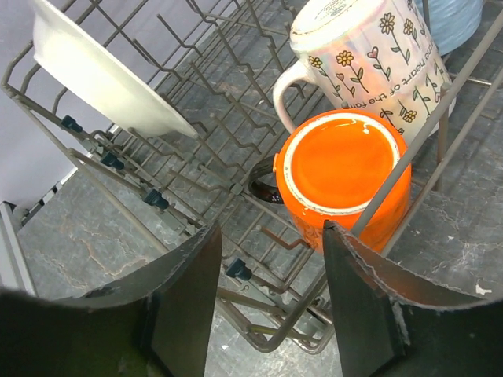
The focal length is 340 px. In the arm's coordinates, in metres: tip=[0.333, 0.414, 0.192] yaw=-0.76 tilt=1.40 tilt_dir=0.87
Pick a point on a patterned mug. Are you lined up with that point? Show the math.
Patterned mug: at (364, 47)
Going straight down, the gripper lands at: (345, 301)
Error right in the picture: about 0.052 m
Error up in the picture: about 0.128 m
Picture right, in the arm's axes = (cos(yaw), sin(yaw)) = (cos(-0.76), sin(-0.76)) = (0.725, -0.689)
Picture up, in the arm's axes = (-sin(yaw), cos(yaw)) = (0.689, 0.725)
Move = error right * picture right + error up * picture up = 0.052 * (0.725, -0.689) + 0.128 * (0.689, 0.725) = (0.126, 0.057) m
Goal = tip + move = (0.333, 0.414) + (0.126, 0.057) = (0.459, 0.471) m
Distance to move = sqrt(0.126^2 + 0.057^2) = 0.138 m
Lined up (within 0.02 m)? 0.138 >= 0.02, so no
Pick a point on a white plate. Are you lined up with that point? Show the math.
White plate: at (70, 54)
Going straight down, the gripper lands at: (345, 301)
Error right in the picture: about -0.157 m
Error up in the picture: about 0.155 m
Picture right, in the arm's axes = (cos(yaw), sin(yaw)) = (cos(-0.76), sin(-0.76)) = (0.725, -0.689)
Picture up, in the arm's axes = (-sin(yaw), cos(yaw)) = (0.689, 0.725)
Move = error right * picture right + error up * picture up = -0.157 * (0.725, -0.689) + 0.155 * (0.689, 0.725) = (-0.007, 0.221) m
Goal = tip + move = (0.333, 0.414) + (-0.007, 0.221) = (0.326, 0.635) m
Distance to move = sqrt((-0.007)^2 + 0.221^2) = 0.221 m
Lined up (within 0.02 m)? 0.221 >= 0.02, so no
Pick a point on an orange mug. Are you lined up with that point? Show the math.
Orange mug: at (340, 153)
Going straight down, the gripper lands at: (345, 301)
Error right in the picture: about 0.027 m
Error up in the picture: about 0.064 m
Picture right, in the arm's axes = (cos(yaw), sin(yaw)) = (cos(-0.76), sin(-0.76)) = (0.725, -0.689)
Picture up, in the arm's axes = (-sin(yaw), cos(yaw)) = (0.689, 0.725)
Move = error right * picture right + error up * picture up = 0.027 * (0.725, -0.689) + 0.064 * (0.689, 0.725) = (0.064, 0.028) m
Goal = tip + move = (0.333, 0.414) + (0.064, 0.028) = (0.397, 0.442) m
Distance to move = sqrt(0.064^2 + 0.028^2) = 0.070 m
Lined up (within 0.02 m)? 0.070 >= 0.02, so no
